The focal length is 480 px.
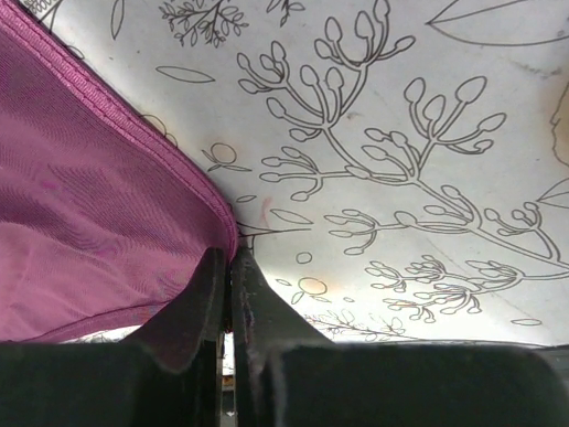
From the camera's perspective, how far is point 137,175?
0.133 m

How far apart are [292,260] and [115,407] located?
0.114 m

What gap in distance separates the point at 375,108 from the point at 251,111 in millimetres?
27

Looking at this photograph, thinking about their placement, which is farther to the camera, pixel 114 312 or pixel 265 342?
pixel 114 312

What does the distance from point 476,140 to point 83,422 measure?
9.0cm

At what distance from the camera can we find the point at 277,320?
8.9cm

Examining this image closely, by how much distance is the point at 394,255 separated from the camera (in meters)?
0.130

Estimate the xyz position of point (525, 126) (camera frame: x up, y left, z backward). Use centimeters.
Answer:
(1.6, -4.5, -9.4)

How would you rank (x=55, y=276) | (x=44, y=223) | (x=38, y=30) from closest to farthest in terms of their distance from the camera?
(x=38, y=30), (x=44, y=223), (x=55, y=276)

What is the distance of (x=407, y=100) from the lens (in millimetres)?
96

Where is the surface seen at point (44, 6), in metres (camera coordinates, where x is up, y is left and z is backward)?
(0.046, 0.054, -0.100)

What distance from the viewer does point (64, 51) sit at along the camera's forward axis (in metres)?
0.107

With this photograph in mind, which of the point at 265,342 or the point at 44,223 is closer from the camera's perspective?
the point at 265,342

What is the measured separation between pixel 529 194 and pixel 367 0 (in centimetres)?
5.4

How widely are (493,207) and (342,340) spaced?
8.4 centimetres

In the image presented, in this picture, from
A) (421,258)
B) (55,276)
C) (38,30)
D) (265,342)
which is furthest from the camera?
(55,276)

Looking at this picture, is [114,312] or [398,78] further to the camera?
[114,312]

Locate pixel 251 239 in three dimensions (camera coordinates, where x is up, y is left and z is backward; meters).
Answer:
(-0.008, 0.010, -0.142)

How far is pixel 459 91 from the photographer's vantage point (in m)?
0.092

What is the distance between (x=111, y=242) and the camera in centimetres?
16.1

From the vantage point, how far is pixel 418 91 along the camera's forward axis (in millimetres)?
94

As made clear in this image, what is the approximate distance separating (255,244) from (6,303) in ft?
0.565

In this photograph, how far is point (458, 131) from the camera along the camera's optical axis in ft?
0.321
